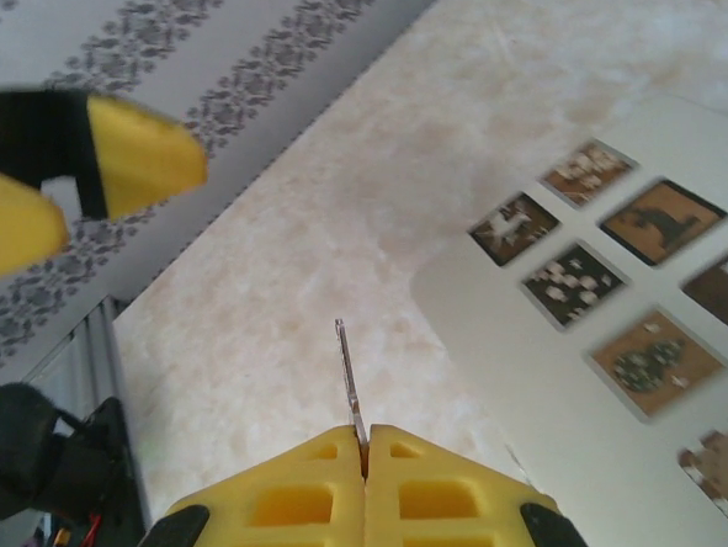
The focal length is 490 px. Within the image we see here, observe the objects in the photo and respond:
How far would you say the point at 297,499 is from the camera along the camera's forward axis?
72mm

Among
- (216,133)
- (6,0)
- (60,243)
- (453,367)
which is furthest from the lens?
(216,133)

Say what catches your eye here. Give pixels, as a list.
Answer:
- key (350, 382)

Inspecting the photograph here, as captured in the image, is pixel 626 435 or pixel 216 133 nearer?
pixel 626 435

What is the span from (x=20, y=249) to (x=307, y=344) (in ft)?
1.00

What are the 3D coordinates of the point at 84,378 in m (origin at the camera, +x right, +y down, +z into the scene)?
(-0.349, 0.132, 0.597)

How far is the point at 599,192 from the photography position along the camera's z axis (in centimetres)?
24.9

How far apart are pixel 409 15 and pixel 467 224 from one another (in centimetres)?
49.0

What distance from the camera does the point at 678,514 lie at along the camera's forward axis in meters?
0.16

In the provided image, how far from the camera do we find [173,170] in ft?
0.73

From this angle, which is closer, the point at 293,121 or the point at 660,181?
the point at 660,181

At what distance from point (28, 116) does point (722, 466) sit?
0.997 feet

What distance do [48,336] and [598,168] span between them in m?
0.73

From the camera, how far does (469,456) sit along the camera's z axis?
29.6cm

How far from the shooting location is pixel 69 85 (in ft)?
1.86

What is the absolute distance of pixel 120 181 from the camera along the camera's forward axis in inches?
9.05

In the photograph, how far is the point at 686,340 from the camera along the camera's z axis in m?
0.19

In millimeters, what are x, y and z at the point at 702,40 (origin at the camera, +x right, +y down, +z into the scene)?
(268, -185, 381)
